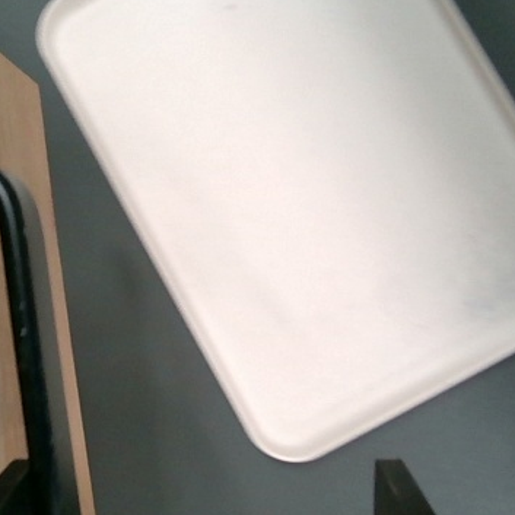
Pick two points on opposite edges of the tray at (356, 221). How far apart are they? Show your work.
Real span ≈ 27.9 cm
Edges: (147, 246), (486, 61)
Span in the image = √((486 - 147)² + (246 - 61)²) = 386 px
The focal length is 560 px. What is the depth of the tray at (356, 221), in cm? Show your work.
Distance = focal length · real span / span in the image = 560 · 27.9 / 386 = 40.5 cm
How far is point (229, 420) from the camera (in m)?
0.414
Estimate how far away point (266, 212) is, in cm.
41.1
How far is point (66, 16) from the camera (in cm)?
42.4
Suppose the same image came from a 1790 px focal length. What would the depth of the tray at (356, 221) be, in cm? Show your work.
Distance = focal length · real span / span in the image = 1790 · 27.9 / 386 = 129.4 cm
